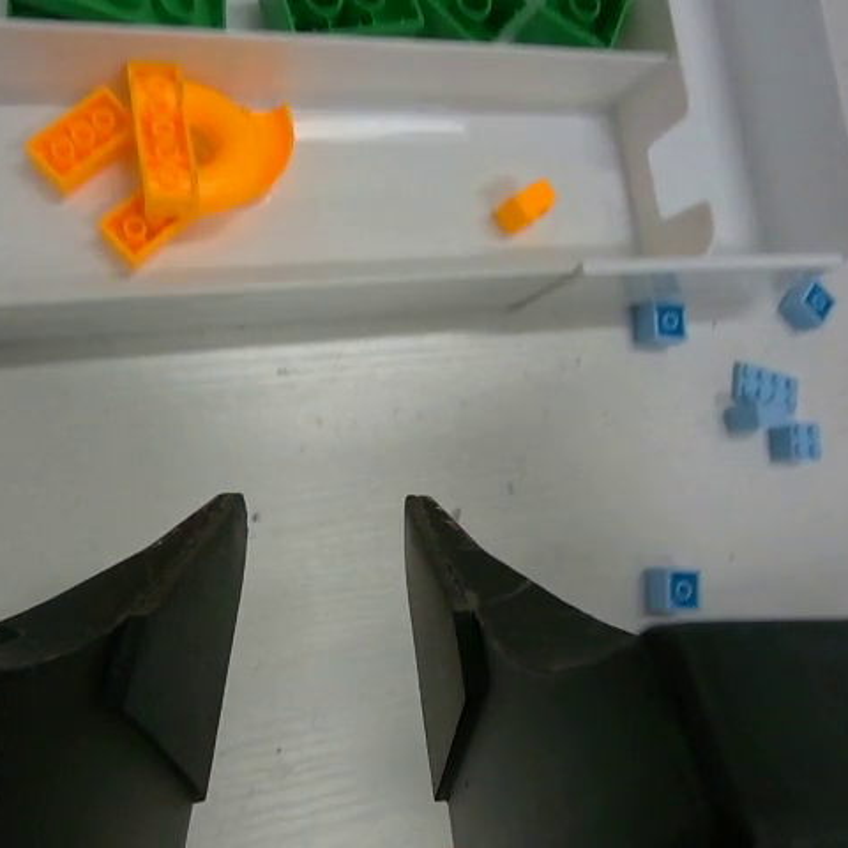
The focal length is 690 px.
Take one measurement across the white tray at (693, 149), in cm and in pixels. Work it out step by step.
Physical size ≈ 8.6 cm
Edge pixels: (348, 39), (348, 317)
Size in pixels = 317 − 39 = 278 px
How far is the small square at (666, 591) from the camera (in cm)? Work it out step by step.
Physical size ≈ 1.9 cm
Edge pixels: (645, 591), (698, 591)
Size in pixels = 698 − 645 = 53 px
Distance from the camera = focal length × physical size / size in pixels = 690 × 1.9 / 53 = 24.7 cm
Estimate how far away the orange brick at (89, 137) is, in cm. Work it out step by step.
Physical size ≈ 3.3 cm
Edge pixels: (44, 172), (126, 109)
Size in pixels = √((126 − 44)² + (172 − 109)²) = 103 px
Distance from the camera = focal length × physical size / size in pixels = 690 × 3.3 / 103 = 22.1 cm
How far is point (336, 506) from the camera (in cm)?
23.1
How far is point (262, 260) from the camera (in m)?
0.230
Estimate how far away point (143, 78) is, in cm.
20.7
